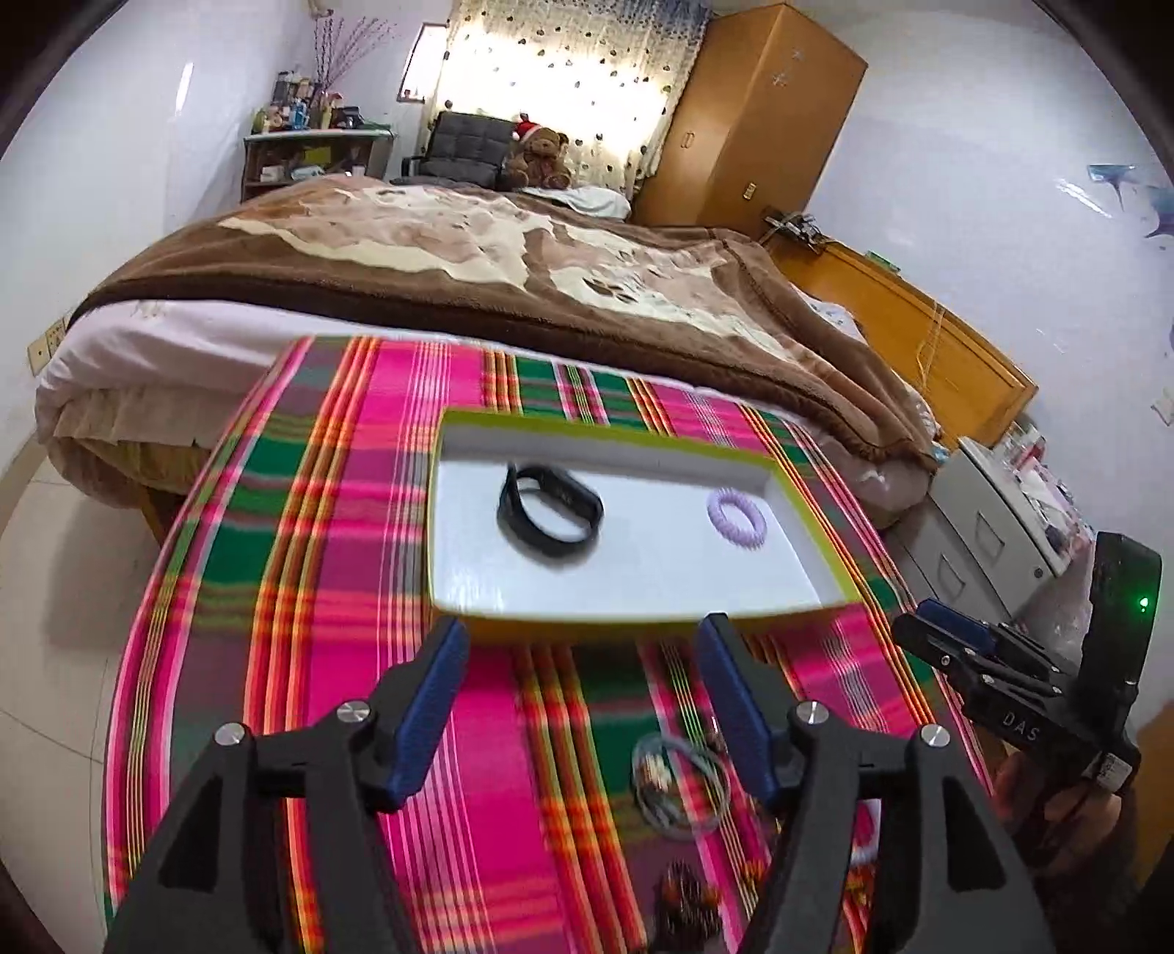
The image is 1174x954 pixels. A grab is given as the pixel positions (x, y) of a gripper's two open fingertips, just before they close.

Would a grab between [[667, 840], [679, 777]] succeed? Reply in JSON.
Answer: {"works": false, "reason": "slips"}

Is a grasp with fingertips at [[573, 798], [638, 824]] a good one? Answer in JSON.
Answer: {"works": false, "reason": "misses"}

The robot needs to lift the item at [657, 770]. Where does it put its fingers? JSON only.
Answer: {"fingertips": [[613, 773], [683, 777]]}

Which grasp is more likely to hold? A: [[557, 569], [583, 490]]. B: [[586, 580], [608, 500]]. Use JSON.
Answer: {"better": "A", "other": "slips"}

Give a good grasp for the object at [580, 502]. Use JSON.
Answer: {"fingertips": [[481, 490], [611, 541]]}

